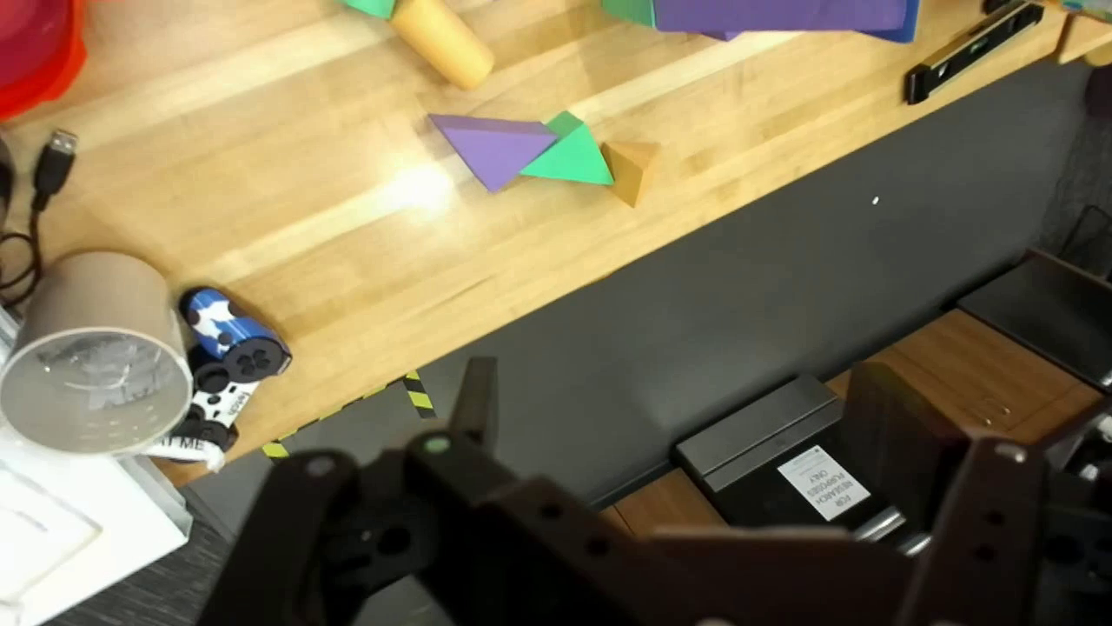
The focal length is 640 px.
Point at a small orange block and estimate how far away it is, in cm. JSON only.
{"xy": [631, 168], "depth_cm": 56.5}
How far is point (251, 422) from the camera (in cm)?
58.6
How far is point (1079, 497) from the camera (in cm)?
11.2
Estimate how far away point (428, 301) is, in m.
0.608
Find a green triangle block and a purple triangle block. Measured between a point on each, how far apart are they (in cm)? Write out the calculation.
Green triangle block: at (572, 155), depth ≈ 55.0 cm
Purple triangle block: at (497, 148), depth ≈ 51.7 cm
Offset across the image ≈ 6.2 cm
Depth offset = 55.0 - 51.7 = 3.3 cm
Total distance = √(offset across the image² + depth offset²) = √(6.2² + 3.3²) = 7.0 cm
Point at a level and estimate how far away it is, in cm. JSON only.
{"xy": [973, 52], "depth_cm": 75.4}
